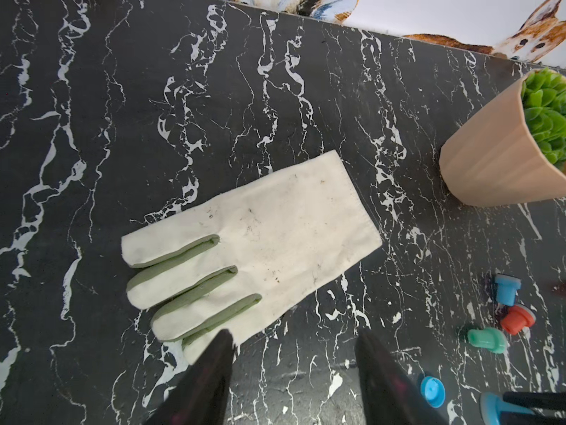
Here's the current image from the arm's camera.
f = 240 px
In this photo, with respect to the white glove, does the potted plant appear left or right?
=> right
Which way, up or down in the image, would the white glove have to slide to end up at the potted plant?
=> up
